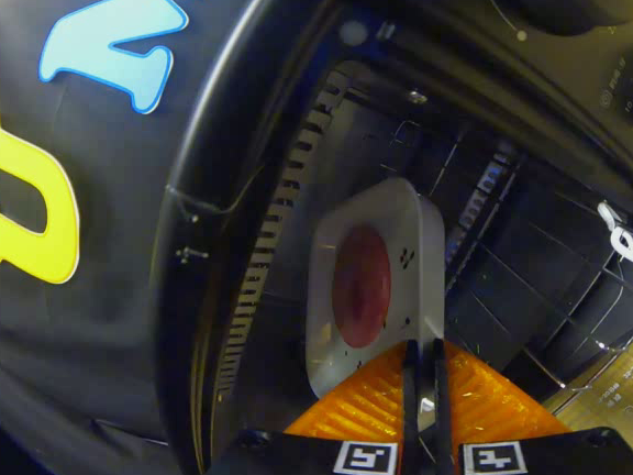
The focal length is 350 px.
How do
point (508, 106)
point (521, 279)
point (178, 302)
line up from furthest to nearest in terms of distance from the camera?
point (521, 279) → point (178, 302) → point (508, 106)

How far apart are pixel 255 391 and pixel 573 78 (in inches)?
11.71

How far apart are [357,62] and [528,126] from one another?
0.160 ft

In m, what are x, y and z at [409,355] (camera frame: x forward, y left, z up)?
(0.127, -0.032, -0.053)

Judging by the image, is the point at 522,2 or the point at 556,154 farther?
the point at 556,154

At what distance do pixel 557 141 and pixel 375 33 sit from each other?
2.44 inches

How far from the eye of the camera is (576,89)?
0.205 feet

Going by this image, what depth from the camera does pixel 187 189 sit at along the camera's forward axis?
7.5cm

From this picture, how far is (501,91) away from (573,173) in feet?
0.149

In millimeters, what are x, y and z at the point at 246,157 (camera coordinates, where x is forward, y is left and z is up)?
(74, 16, 19)

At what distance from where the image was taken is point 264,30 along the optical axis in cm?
5.7

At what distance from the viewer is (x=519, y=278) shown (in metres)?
0.167

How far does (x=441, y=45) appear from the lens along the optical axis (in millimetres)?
61

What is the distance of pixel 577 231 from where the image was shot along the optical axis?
13.4cm

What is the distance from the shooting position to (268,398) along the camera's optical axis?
0.255 meters

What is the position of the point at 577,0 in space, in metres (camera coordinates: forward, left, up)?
(0.041, -0.048, 0.056)

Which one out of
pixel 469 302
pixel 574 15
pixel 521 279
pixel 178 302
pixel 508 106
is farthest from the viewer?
pixel 469 302

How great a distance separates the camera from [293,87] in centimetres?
6.8

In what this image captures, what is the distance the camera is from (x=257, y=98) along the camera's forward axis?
0.215 feet

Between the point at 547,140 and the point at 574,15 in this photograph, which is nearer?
the point at 574,15

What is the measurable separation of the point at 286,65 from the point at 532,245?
0.536 ft

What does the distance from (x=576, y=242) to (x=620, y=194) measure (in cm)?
4.8

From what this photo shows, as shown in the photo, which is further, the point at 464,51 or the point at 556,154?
the point at 556,154
